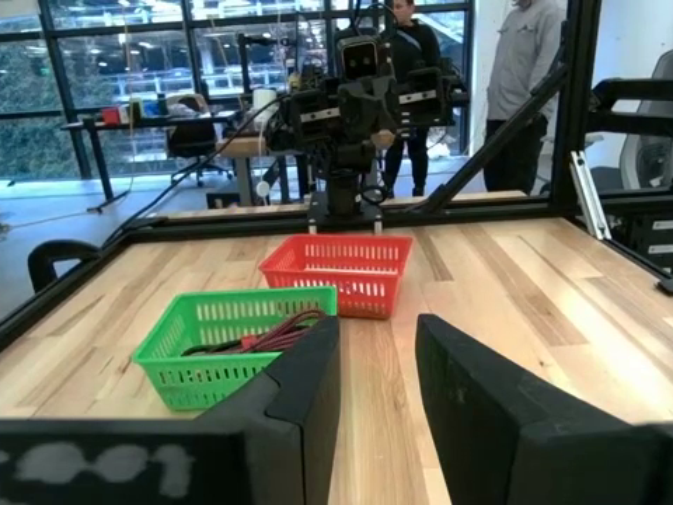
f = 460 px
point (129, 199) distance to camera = 419.3 centimetres
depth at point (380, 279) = 47.1 centimetres
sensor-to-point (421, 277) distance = 56.8 centimetres
